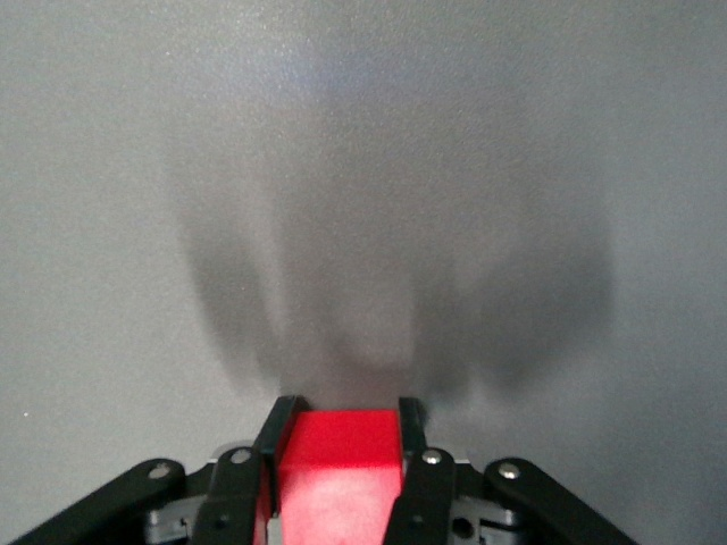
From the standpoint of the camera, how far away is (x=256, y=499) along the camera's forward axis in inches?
3.68

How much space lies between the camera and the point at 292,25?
5.17 inches

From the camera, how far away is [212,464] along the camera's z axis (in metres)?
0.124

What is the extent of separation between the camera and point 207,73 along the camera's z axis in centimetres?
13.5

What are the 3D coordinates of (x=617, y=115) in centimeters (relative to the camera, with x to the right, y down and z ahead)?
(7.6, -4.8, 13.2)

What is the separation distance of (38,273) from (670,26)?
8.41 inches

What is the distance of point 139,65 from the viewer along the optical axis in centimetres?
13.5

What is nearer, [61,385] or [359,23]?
[359,23]

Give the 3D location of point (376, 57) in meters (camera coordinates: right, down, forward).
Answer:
(0.003, -0.065, 0.132)

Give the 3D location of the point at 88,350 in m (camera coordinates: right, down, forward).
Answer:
(-0.097, 0.026, 0.151)

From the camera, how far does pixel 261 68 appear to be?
134 millimetres

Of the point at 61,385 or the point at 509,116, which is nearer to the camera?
the point at 509,116

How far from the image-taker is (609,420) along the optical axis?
14.8 centimetres

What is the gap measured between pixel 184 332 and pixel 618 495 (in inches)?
6.34

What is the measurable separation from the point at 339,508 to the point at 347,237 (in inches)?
3.08

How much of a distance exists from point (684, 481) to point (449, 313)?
0.102 meters

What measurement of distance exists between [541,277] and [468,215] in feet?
0.102

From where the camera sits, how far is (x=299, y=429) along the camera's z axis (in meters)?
0.137

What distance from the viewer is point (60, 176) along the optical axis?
0.142 metres

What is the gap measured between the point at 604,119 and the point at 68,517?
0.173m
